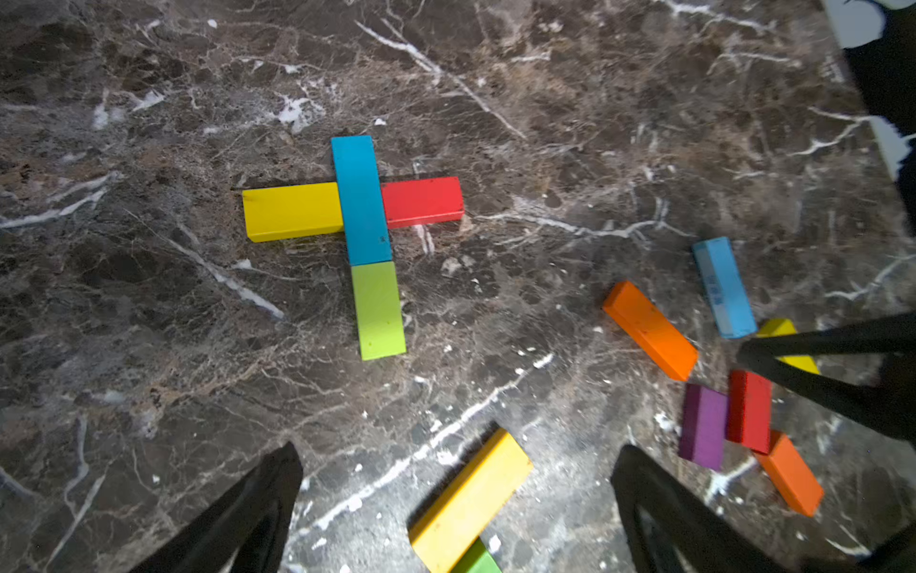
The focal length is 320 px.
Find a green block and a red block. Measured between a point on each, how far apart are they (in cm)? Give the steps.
Green block: at (379, 325), depth ≈ 21.8 cm
Red block: at (421, 201), depth ≈ 24.0 cm
Offset across the image ≈ 8.7 cm
Depth offset = 24.0 - 21.8 = 2.2 cm
Distance = sqrt(offset across the image^2 + depth offset^2) = sqrt(8.7^2 + 2.2^2) = 9.0 cm
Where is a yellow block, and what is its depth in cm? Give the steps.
Pixel: (475, 496)
Edge pixels: (449, 485), (490, 520)
Size in the image = sqrt((490 - 449)^2 + (520 - 485)^2) = 54 px
Physical size ≈ 3.4 cm
Depth = focal length * physical size / size in the image = 320 * 3.4 / 54 = 20.1 cm
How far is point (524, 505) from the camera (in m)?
0.235
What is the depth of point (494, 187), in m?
0.273
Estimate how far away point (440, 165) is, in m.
0.264
